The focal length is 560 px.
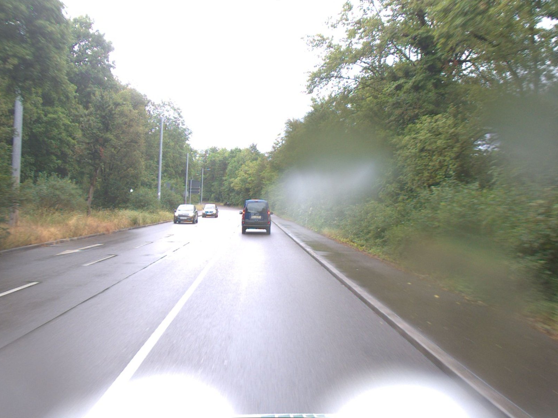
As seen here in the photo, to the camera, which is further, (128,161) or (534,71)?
(128,161)

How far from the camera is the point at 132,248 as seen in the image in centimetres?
1957

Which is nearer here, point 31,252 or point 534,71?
point 534,71

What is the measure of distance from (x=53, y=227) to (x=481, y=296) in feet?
57.6

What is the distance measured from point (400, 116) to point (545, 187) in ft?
41.6

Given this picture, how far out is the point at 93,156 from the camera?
29.7 m

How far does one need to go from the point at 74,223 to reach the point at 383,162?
12.9 m

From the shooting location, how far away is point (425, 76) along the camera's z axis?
751 inches

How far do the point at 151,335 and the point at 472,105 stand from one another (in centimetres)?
1405

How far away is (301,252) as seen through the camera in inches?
755

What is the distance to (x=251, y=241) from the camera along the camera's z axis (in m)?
24.5

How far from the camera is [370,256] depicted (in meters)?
17.2

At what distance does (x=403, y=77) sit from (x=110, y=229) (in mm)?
15755

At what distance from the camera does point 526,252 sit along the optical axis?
9.27 m

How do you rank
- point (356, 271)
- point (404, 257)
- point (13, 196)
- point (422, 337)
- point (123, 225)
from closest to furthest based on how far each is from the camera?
point (422, 337) → point (356, 271) → point (404, 257) → point (13, 196) → point (123, 225)

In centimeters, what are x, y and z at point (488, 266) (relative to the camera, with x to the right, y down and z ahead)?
(357, 94, 963)

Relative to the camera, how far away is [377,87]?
24947 mm

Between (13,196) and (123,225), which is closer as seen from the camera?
(13,196)

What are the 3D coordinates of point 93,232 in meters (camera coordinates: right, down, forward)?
(-8.44, 1.01, 25.54)

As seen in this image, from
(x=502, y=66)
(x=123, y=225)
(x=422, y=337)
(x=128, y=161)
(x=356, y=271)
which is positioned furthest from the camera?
(x=128, y=161)

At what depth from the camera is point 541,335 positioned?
22.6 feet

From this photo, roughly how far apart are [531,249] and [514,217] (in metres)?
0.70

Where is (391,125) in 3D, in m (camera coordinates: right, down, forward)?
(4.05, -2.86, 20.22)
